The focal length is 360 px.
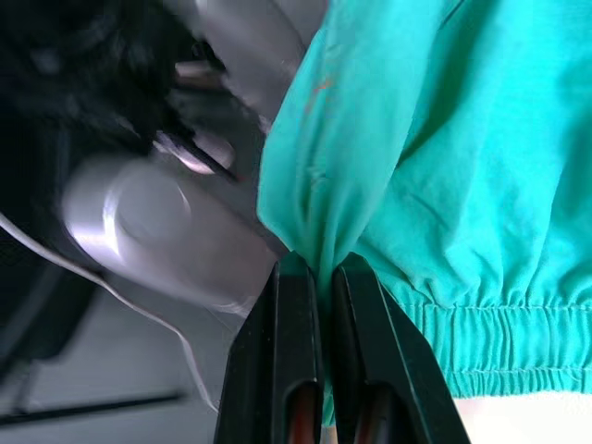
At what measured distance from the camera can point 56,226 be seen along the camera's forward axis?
26.0 cm

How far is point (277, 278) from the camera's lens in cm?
7.6

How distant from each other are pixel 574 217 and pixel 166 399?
0.922 metres

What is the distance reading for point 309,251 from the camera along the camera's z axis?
3.19 inches

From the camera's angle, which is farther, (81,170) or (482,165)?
(81,170)

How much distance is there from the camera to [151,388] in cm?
85.0

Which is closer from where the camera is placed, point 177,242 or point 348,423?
point 348,423

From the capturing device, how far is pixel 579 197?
118 mm

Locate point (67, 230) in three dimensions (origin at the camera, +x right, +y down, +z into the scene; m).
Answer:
(-0.166, 0.006, 0.264)

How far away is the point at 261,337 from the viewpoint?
6.6 cm

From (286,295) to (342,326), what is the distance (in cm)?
1.3

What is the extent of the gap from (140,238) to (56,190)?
0.065 metres

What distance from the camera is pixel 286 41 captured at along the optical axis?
41.2 centimetres

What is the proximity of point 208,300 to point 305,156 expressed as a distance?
296 mm

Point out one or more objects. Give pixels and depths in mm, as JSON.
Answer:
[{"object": "gathered waistband", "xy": [500, 342], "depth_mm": 110}]

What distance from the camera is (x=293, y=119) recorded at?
8.5 cm

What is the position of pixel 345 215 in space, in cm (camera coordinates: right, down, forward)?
(1.2, -0.2, 8.2)
